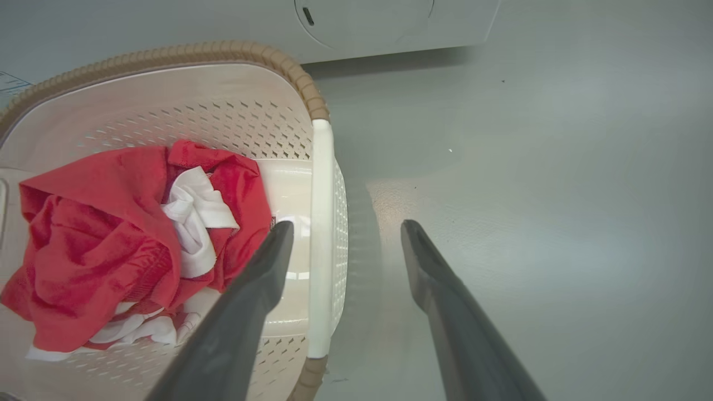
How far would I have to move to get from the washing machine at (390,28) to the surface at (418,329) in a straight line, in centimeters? 27.7 centimeters
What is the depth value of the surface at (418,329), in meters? 0.255 meters
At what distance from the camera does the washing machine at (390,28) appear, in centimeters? 24.5 centimeters
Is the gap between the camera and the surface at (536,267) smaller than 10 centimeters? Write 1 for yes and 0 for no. 0
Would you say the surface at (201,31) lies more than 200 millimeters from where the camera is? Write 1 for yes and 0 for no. 1
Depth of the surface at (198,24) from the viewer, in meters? 0.236 meters
